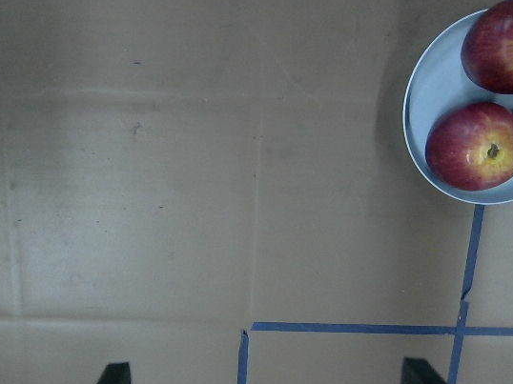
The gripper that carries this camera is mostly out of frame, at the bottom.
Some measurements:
Find the distance between the dark apple at (478, 142) and the camera. around 37.4 cm
Where does the dark apple at (478, 142) lie vertically with respect to the gripper's line of approach, according to the wrist camera? up: 9.7 cm
how much left or right till im lined up with the dark apple at (478, 142) right: 19.8 cm
